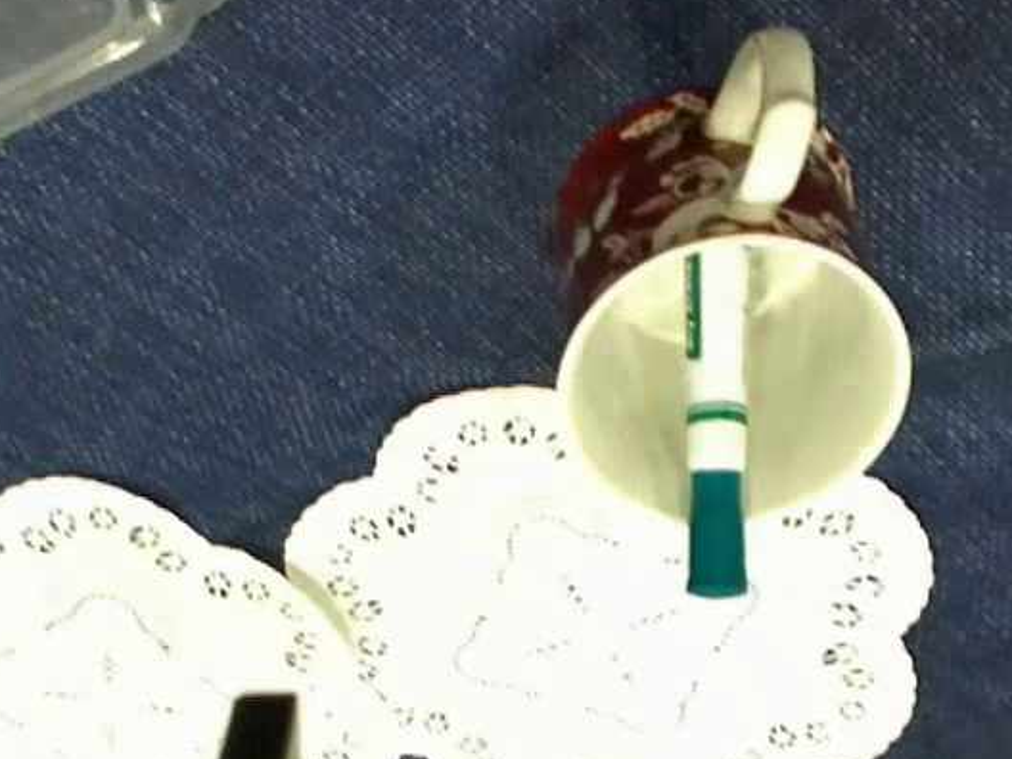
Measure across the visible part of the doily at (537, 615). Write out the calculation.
Real span ≈ 25.9 cm
Endpoints: (288, 546), (907, 719)
Span in pixels = sqrt((907 - 288)^2 + (719 - 546)^2) = 643 px
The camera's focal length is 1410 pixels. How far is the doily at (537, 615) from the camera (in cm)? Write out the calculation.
Depth = focal length * real span / span in pixels = 1410 * 25.9 / 643 = 56.8 cm
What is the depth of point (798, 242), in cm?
34.7
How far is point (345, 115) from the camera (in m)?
0.42
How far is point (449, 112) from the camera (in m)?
0.42
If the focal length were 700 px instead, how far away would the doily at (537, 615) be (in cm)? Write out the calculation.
Depth = focal length * real span / span in pixels = 700 * 25.9 / 643 = 28.2 cm
